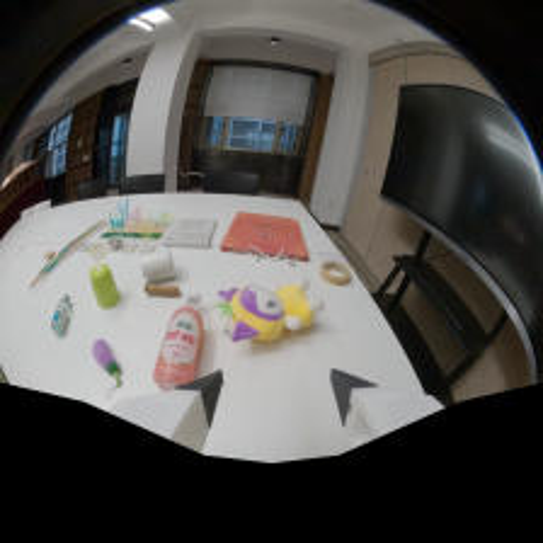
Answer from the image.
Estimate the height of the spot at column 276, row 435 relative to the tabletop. 0.0 centimetres
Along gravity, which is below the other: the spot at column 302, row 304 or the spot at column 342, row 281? The spot at column 342, row 281
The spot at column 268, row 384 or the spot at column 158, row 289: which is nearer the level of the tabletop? The spot at column 268, row 384
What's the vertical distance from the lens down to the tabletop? 34.2 centimetres
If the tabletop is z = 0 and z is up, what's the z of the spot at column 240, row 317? 6.1 centimetres
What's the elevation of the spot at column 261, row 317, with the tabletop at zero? 7.4 centimetres
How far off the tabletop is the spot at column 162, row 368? 6.0 centimetres
